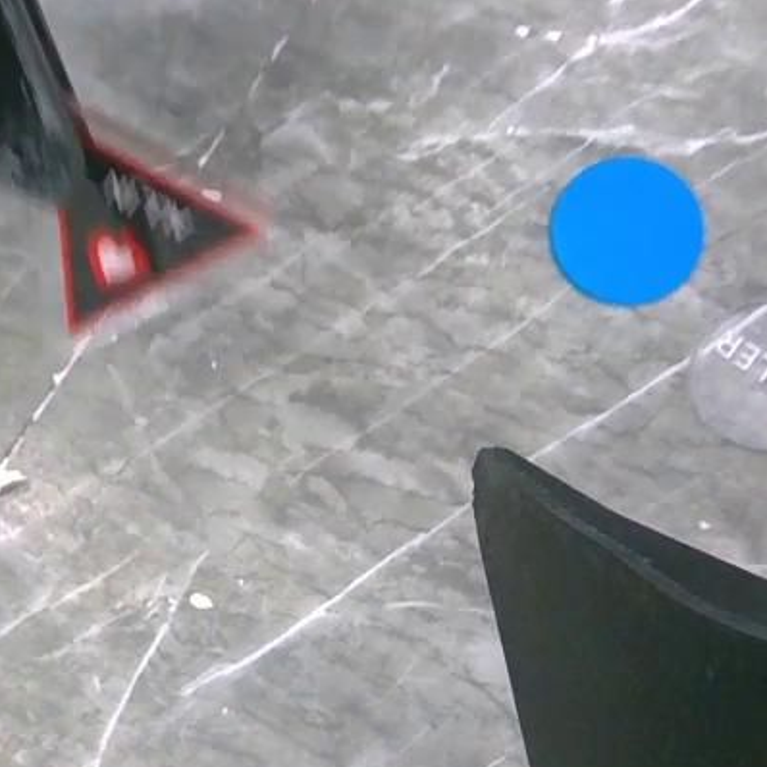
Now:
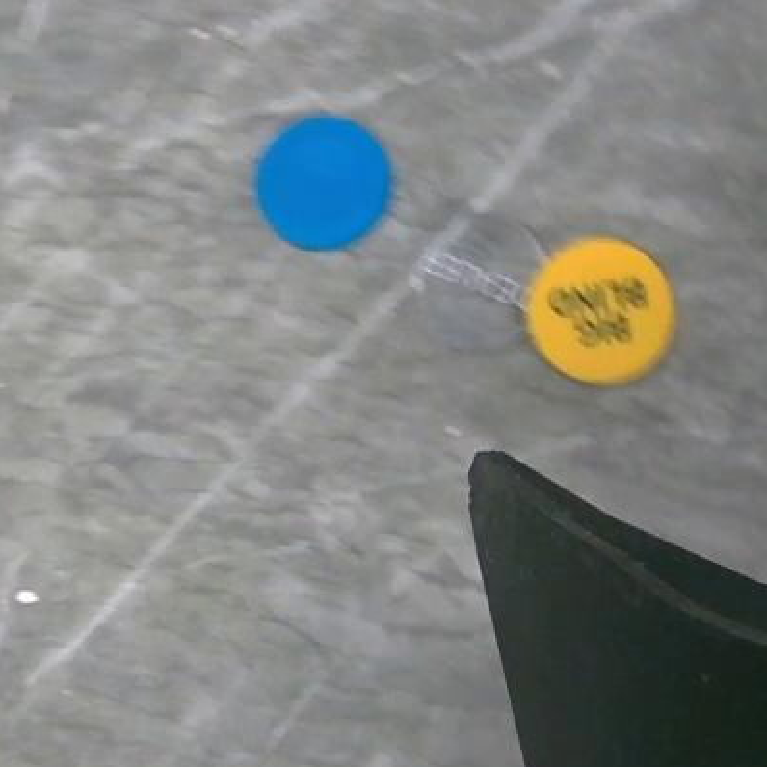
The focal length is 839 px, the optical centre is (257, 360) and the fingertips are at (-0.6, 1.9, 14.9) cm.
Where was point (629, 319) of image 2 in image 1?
out of view
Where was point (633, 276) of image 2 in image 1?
out of view
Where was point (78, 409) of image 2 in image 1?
[300, 411]
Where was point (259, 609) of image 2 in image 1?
[456, 667]
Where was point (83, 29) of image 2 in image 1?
out of view
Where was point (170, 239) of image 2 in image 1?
[441, 250]
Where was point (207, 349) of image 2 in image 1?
[457, 379]
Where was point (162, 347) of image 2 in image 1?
[409, 365]
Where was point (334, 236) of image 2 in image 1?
[624, 290]
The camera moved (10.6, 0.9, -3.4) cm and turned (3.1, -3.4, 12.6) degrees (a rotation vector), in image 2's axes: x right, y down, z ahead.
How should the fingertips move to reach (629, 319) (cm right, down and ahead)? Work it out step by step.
In image 1: out of view, so can't triangulate
Depth by eye ≈ 28.8 cm
Right of the camera = (x − centre x) × depth / focal length = (629 − 257) × 28.8 / 839 = 12.8 cm
Down from the camera = (y − centre y) × depth / focal length = (319 − 360) × 28.8 / 839 = -1.4 cm
Offset = (right, down, depth) − fingertips = (12.8, -1.4, 28.8) − (-0.6, 1.9, 14.9) = (13.4, -3.3, 13.9) cm
Would the fingertips close on that exact spot? no
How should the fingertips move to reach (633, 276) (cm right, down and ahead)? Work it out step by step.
In image 1: out of view, so can't triangulate
Depth by eye ≈ 28.9 cm
Right of the camera = (x − centre x) × depth / focal length = (633 − 257) × 28.9 / 839 = 13.0 cm
Down from the camera = (y − centre y) × depth / focal length = (276 − 360) × 28.9 / 839 = -2.9 cm
Offset = (right, down, depth) − fingertips = (13.0, -2.9, 28.9) − (-0.6, 1.9, 14.9) = (13.6, -4.8, 14.0) cm
Would the fingertips close on that exact spot? no
